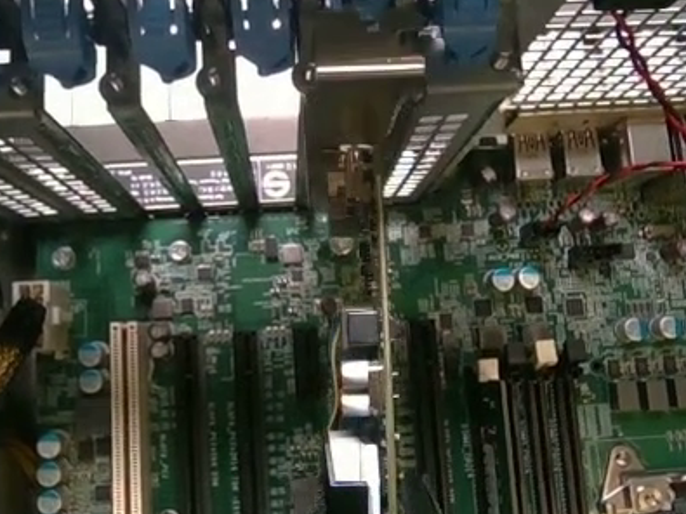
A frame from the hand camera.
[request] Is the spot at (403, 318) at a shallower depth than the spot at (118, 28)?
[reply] nope
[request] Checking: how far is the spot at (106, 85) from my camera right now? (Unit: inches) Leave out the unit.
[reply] 5.5
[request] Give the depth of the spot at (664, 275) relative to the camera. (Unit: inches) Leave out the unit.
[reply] 10.1
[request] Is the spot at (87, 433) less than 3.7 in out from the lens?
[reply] nope
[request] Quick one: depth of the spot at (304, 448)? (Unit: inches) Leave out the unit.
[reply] 9.4
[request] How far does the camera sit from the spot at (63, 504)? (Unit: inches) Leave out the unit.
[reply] 8.9
